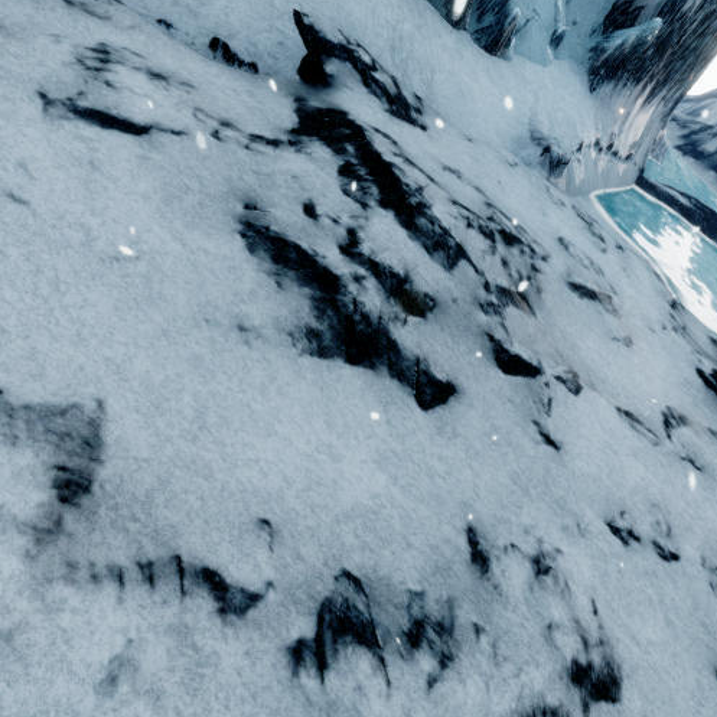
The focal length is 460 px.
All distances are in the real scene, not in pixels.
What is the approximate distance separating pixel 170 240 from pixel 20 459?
230 cm

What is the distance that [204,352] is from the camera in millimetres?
3622

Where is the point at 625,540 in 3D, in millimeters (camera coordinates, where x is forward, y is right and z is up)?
(4964, 2743, -1893)

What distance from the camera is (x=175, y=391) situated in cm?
329

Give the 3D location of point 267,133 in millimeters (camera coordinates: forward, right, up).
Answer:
(5695, -1138, 2761)

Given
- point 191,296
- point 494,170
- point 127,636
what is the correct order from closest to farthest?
point 127,636 → point 191,296 → point 494,170

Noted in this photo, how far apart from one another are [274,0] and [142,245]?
579 centimetres

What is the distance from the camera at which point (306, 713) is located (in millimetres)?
2415

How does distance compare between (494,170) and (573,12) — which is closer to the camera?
(494,170)

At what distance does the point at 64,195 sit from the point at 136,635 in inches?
134

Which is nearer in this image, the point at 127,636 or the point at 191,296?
the point at 127,636

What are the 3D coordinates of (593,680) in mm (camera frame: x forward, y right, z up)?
(3722, 1839, -2543)

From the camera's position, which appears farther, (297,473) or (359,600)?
(297,473)

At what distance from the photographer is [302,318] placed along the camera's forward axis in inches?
171

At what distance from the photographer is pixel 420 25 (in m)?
9.88

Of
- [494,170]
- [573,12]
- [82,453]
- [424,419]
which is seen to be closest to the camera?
[82,453]

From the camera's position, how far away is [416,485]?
4.00m

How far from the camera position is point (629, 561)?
4.81 metres

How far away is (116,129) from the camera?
4396mm

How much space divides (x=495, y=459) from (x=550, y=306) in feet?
11.2

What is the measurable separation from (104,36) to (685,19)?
17.0 meters

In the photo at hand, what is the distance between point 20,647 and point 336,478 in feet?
7.18

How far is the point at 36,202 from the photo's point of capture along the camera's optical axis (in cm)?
352
